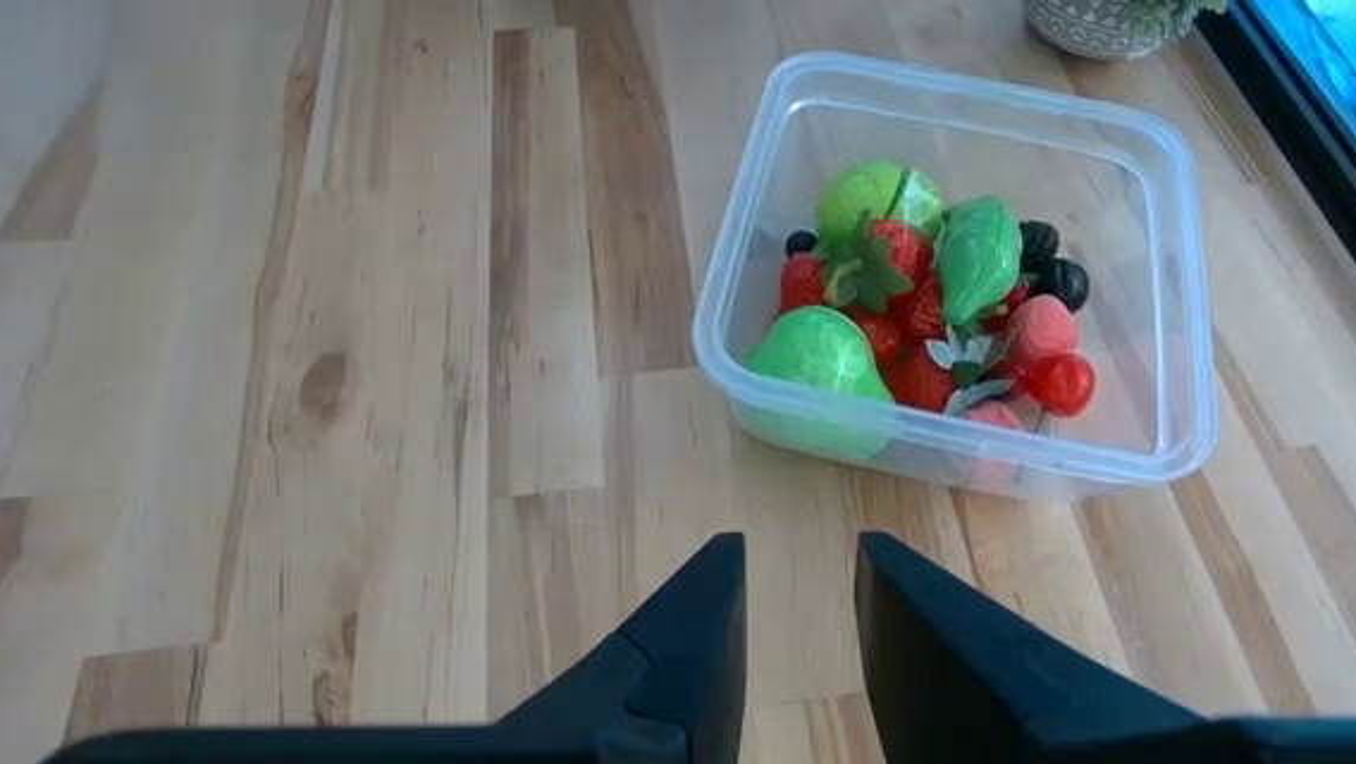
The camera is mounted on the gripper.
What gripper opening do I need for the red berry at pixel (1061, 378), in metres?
0.025m.
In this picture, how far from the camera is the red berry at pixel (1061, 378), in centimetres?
30.4cm.
